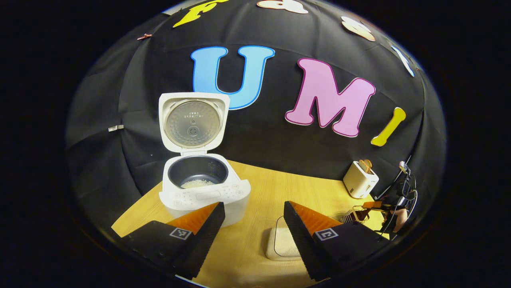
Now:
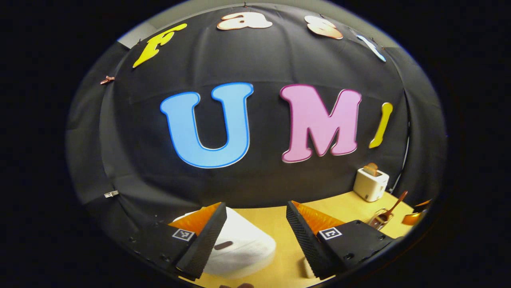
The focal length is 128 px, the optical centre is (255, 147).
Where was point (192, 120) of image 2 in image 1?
[215, 67]
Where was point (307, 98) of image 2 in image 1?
[321, 72]
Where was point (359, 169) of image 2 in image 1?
[354, 161]
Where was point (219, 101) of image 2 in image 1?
[243, 57]
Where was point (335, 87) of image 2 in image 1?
[351, 72]
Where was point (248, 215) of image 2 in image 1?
[238, 168]
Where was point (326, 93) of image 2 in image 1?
[340, 74]
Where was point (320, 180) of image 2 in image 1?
[313, 153]
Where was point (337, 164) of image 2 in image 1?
[335, 144]
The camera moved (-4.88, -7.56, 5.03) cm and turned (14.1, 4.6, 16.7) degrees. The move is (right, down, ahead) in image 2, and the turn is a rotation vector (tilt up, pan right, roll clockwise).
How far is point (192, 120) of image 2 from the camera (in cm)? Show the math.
Same point in image 1: (215, 67)
Lens distortion: too large to triangulate
Depth ≈ 38.1 cm
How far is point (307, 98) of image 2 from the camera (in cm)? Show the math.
Same point in image 1: (321, 72)
Lens distortion: too large to triangulate
Depth ≈ 35.9 cm
